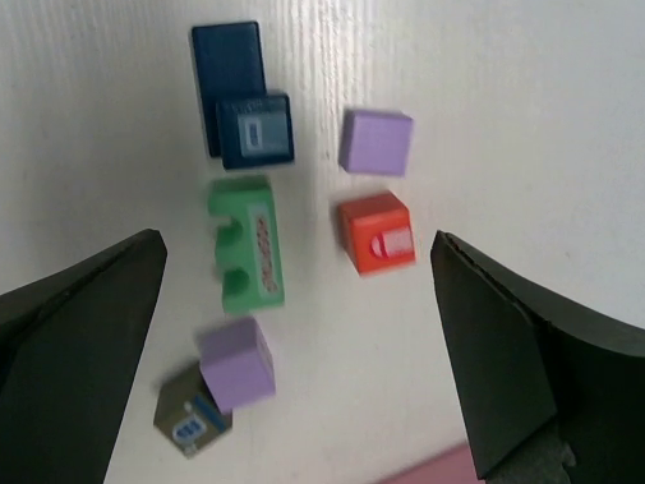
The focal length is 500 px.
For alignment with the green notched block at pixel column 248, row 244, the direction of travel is left.
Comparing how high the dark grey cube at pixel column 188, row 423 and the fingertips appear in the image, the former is lower.
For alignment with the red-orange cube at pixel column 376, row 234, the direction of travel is right.
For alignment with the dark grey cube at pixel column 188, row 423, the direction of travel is left.
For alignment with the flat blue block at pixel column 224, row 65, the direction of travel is left.
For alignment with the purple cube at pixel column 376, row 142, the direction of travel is right.
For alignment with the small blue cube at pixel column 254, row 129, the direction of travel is left.
